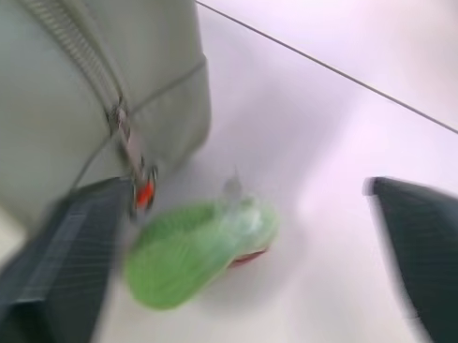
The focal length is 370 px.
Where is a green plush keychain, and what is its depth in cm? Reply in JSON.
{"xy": [192, 243], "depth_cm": 14.7}
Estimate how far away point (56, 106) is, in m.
0.108
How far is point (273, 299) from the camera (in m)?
0.170
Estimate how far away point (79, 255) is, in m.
0.067
